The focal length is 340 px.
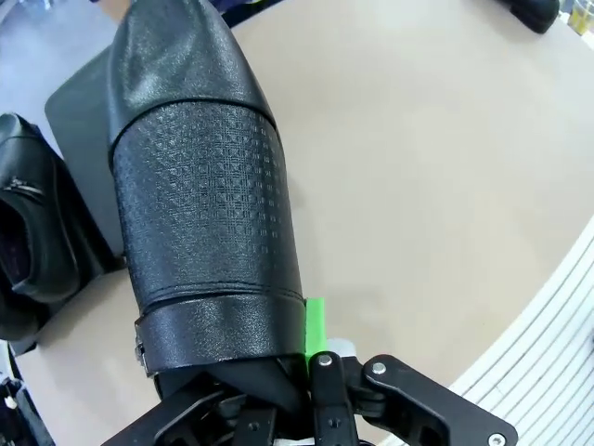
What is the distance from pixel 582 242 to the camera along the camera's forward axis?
0.341 metres

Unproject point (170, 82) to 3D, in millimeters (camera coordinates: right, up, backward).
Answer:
(-46, 52, -106)

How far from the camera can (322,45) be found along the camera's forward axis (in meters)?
0.458

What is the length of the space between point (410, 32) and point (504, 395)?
0.527 m

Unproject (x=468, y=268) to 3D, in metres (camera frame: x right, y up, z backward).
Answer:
(0.195, -0.046, -0.355)

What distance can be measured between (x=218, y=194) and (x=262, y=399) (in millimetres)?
65

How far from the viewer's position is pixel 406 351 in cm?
33.9

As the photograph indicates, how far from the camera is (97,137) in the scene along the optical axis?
13.65 inches

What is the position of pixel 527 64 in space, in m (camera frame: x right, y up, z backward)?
(0.379, 0.272, -0.421)

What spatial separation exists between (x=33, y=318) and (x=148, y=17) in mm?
376

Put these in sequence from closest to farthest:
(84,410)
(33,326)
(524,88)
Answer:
(33,326) → (84,410) → (524,88)

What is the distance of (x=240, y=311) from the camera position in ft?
0.316

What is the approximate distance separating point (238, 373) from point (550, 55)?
26.59 inches

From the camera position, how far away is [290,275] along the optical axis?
0.375ft

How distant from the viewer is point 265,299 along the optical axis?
0.102m

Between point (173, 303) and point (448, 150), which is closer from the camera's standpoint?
point (173, 303)

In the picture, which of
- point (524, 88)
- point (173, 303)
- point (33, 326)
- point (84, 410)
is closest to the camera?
point (173, 303)

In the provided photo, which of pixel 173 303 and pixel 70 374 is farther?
pixel 70 374

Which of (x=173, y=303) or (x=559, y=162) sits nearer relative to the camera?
(x=173, y=303)

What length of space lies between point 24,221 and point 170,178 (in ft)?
0.917

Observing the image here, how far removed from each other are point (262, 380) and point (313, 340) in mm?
32

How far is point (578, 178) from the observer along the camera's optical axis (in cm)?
36.5

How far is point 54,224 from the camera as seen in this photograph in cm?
28.8
